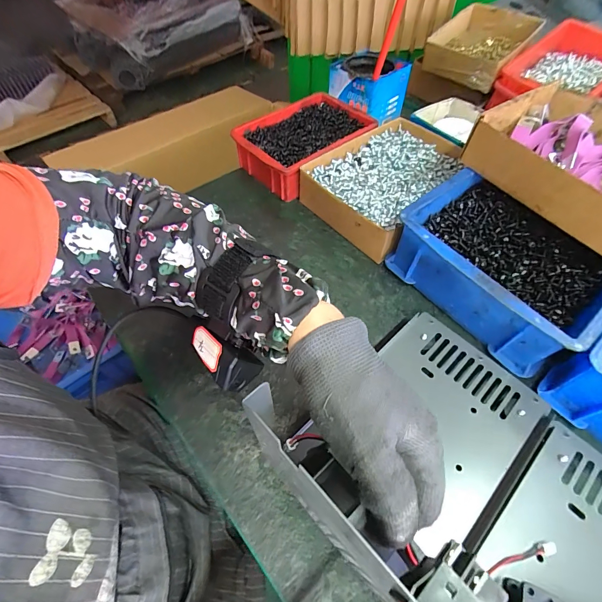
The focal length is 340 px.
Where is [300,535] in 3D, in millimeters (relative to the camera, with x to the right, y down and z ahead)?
(-1, 189, 274)

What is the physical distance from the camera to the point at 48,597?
0.20m

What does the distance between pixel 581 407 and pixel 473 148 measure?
0.965ft

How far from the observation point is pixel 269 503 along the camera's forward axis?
28.7 cm

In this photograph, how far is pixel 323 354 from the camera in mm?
186

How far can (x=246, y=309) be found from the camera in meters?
0.21

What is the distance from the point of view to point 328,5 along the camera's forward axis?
0.66 metres

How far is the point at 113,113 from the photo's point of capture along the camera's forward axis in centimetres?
221.2

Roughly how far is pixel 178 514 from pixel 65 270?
30.1 cm

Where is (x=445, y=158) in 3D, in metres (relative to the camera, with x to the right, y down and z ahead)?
(0.214, -0.211, 0.504)

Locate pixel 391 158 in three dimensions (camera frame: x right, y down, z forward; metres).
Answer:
(0.137, -0.216, 0.516)

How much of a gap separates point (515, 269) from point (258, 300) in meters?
0.33

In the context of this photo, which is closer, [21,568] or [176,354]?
[21,568]

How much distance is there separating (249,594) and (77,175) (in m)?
0.50

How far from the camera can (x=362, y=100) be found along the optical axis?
53.7 cm

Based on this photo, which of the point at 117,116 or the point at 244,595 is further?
the point at 117,116

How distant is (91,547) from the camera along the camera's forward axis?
224 millimetres

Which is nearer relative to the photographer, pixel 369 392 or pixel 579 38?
pixel 369 392

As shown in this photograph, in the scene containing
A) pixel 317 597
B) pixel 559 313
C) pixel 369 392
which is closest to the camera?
pixel 369 392

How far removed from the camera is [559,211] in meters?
0.36

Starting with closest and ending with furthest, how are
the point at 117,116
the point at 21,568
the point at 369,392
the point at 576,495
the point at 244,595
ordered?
the point at 369,392 < the point at 21,568 < the point at 576,495 < the point at 244,595 < the point at 117,116

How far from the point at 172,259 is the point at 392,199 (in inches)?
12.38

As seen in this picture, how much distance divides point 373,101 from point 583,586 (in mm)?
598
